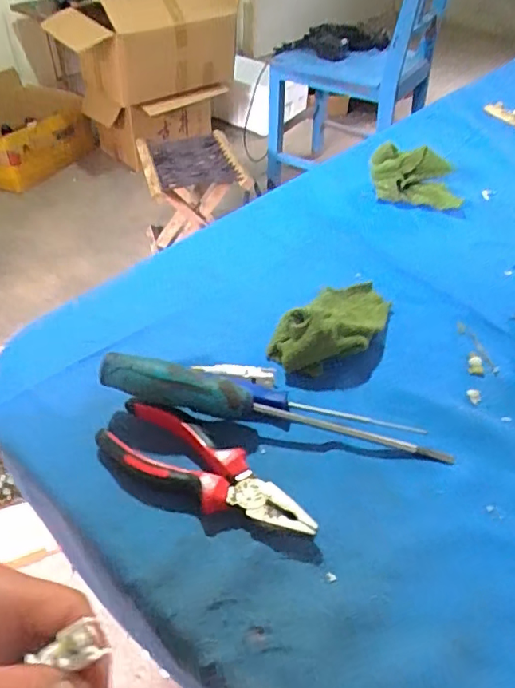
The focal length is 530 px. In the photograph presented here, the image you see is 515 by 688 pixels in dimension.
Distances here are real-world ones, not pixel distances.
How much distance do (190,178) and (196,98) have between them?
0.740m

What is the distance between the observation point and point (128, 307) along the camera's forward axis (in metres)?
0.472

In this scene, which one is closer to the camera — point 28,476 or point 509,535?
point 509,535

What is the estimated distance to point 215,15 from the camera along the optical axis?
1.975 meters

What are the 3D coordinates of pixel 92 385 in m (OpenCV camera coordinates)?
(-0.129, 0.033, 0.417)

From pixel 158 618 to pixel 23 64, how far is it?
2.445 m

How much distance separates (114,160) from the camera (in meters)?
2.187

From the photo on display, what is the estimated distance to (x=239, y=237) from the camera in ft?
1.876

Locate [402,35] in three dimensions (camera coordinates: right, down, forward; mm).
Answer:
(408, -868, 1505)

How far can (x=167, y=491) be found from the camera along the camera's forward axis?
34.8cm

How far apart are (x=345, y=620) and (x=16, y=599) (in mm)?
172

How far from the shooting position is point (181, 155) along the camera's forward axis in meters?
1.496

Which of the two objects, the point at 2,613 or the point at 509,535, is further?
the point at 509,535

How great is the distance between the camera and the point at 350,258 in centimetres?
54.4

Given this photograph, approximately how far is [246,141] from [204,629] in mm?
1998

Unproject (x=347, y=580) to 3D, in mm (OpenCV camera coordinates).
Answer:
(53, 140, 315)

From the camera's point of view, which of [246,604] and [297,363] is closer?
[246,604]

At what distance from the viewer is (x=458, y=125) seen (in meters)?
0.795

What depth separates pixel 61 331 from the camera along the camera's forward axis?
461mm

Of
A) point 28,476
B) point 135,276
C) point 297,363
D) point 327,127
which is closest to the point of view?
point 28,476

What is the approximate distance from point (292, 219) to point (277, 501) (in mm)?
350

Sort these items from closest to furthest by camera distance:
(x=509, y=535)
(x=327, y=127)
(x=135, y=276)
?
(x=509, y=535) < (x=135, y=276) < (x=327, y=127)

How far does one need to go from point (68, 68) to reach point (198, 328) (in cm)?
230.6
